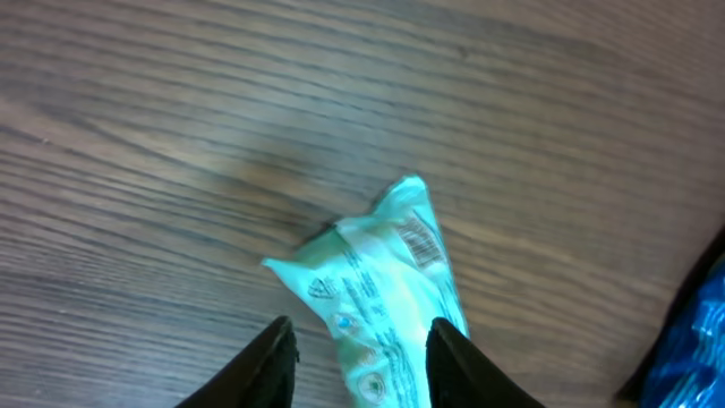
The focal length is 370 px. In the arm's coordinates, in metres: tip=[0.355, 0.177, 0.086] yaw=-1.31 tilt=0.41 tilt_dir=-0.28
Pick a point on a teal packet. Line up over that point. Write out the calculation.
Teal packet: at (368, 275)
Going straight down, the gripper lands at: (329, 278)
Error right in the image ~ 0.016 m
Error up in the image ~ 0.001 m
Image right, in the arm's axes = (cos(yaw), sin(yaw)) = (cos(-1.31), sin(-1.31)) = (0.258, -0.966)
Image up, in the arm's axes = (-sin(yaw), cos(yaw)) = (0.966, 0.258)
Move = error right * image right + error up * image up = 0.016 * (0.258, -0.966) + 0.001 * (0.966, 0.258) = (0.005, -0.015) m
Target = tip + move = (0.355, 0.177) + (0.005, -0.015) = (0.360, 0.162) m
Length of the move = sqrt(0.005**2 + (-0.015)**2) = 0.016 m
Lined up before moving (within 0.02 m)? 0.016 < 0.02, so yes
